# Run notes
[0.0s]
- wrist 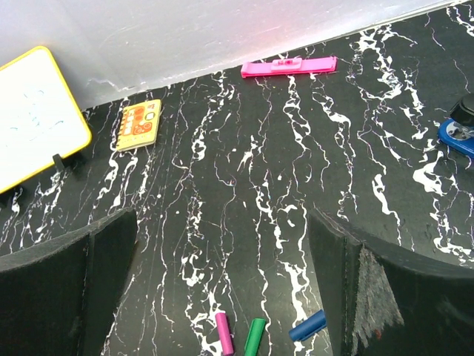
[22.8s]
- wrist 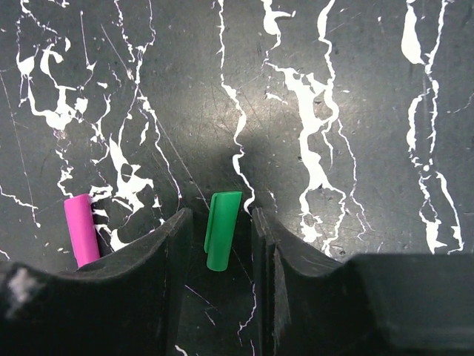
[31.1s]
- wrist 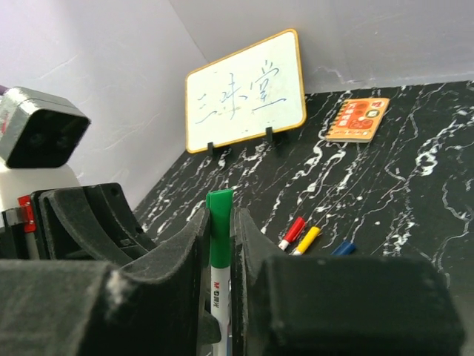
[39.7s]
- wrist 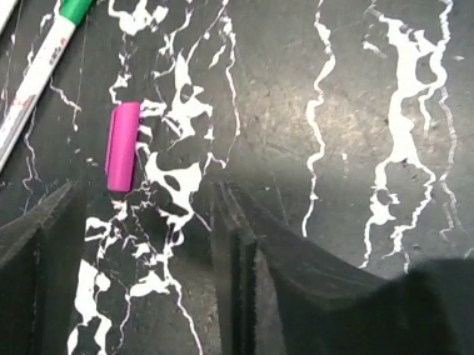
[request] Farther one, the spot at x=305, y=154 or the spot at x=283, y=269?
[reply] Looks like the spot at x=305, y=154.
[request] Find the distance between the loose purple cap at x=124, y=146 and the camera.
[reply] Its depth is about 8.8 inches.
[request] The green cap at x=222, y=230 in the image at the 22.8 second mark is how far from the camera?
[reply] I'd say 5.8 inches.
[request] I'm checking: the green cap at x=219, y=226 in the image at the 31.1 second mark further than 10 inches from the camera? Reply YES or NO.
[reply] NO.
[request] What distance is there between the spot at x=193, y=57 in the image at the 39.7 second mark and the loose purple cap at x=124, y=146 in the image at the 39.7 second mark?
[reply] Approximately 2.1 inches.
